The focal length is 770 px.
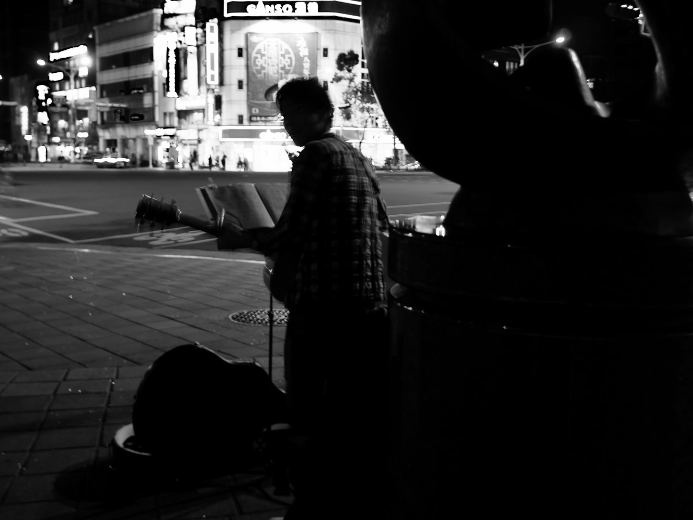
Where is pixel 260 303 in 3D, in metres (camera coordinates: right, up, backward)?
(-0.91, -0.46, -8.09)

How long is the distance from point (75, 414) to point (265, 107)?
239 ft

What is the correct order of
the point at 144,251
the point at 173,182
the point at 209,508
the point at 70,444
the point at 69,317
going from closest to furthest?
the point at 209,508 < the point at 70,444 < the point at 69,317 < the point at 144,251 < the point at 173,182

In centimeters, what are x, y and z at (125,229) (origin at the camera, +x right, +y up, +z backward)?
(-459, 64, -1567)

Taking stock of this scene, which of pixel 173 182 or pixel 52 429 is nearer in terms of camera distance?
pixel 52 429

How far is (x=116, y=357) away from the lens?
5.76m

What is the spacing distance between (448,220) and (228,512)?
179 cm

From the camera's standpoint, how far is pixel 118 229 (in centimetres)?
1566

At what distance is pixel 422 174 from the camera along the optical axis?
50.7 m

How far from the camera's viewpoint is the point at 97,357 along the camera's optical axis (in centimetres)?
574

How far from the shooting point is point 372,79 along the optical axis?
7.99 ft

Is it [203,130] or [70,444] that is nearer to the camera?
[70,444]

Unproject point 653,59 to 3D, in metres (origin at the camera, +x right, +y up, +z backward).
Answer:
(1.02, 0.67, -2.68)

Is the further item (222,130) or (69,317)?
(222,130)

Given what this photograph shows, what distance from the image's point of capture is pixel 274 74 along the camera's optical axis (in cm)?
7516

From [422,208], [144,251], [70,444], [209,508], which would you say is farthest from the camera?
[422,208]

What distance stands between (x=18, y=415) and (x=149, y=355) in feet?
4.95

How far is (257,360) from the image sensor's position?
5.74m

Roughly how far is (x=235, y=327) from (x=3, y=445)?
2.99 meters

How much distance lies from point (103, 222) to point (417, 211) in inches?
320

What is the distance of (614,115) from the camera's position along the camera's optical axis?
2.40 metres

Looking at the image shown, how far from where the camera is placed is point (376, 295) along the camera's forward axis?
3.36m

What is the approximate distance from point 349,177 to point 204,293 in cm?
556
